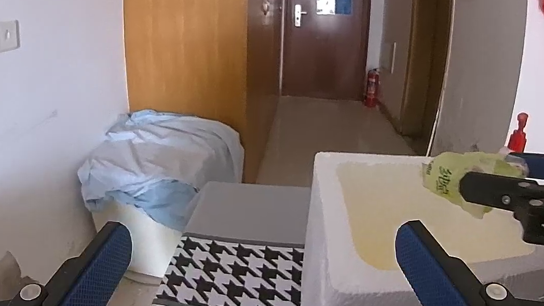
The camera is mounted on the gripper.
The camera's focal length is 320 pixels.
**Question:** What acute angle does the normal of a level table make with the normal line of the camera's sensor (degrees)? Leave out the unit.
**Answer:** 64

